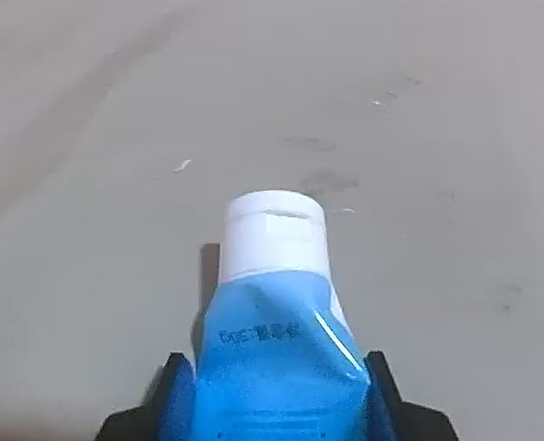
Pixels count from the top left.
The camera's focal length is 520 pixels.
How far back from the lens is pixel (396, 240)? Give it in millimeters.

Roughly 161 mm.

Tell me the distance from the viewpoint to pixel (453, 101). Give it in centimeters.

It's about 21.3 cm away.

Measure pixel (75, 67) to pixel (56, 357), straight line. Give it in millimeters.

Estimated: 128 mm.

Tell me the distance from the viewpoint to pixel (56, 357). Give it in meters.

I'd say 0.124 m.

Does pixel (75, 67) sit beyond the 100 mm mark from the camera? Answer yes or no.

yes

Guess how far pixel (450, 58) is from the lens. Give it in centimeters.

About 23.7 cm from the camera.

